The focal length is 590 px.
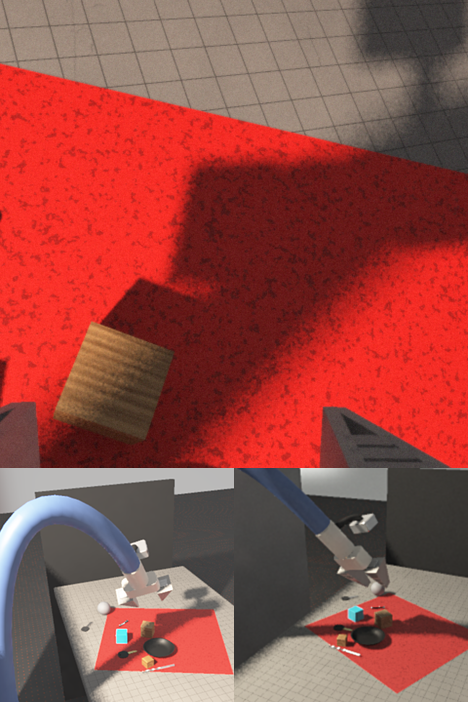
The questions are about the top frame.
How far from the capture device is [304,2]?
1.148 ft

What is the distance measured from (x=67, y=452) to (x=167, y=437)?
0.125 feet

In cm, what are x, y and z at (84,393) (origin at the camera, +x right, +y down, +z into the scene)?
(-5.1, 5.4, 20.1)

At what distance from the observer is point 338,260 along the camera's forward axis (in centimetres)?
28.9

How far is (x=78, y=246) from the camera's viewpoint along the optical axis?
0.253 metres

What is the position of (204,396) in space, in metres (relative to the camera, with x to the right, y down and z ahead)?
(-0.012, 0.067, 0.245)

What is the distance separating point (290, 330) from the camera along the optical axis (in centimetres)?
26.8

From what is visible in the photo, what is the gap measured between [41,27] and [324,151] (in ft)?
0.508

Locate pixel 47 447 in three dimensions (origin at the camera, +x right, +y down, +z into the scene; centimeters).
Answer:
(-7.0, 7.9, 22.1)

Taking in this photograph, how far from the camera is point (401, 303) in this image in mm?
291

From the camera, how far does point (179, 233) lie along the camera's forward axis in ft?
0.884

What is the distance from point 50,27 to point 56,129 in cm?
5.8

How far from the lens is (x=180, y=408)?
0.788 ft

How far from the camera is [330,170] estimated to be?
30.8 cm

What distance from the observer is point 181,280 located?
0.261 metres
